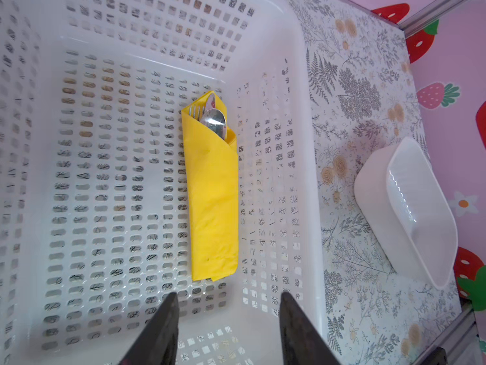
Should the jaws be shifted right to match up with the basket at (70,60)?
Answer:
No
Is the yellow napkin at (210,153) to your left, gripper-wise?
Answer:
Yes
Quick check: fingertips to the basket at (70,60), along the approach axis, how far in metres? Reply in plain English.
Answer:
0.184 metres or so.
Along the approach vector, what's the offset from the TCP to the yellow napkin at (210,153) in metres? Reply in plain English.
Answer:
About 0.171 metres, forward only.
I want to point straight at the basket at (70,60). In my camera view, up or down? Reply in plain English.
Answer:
Shift up, then it points at the basket at (70,60).
